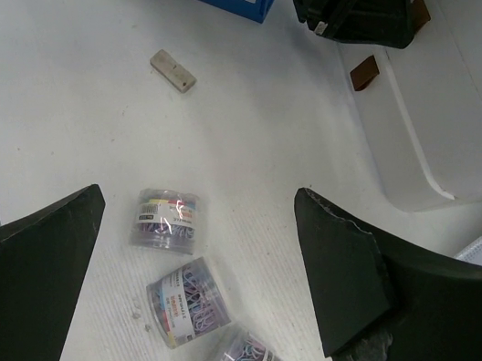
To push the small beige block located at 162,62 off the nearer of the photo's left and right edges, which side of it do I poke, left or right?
right

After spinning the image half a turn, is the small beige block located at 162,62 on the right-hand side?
yes

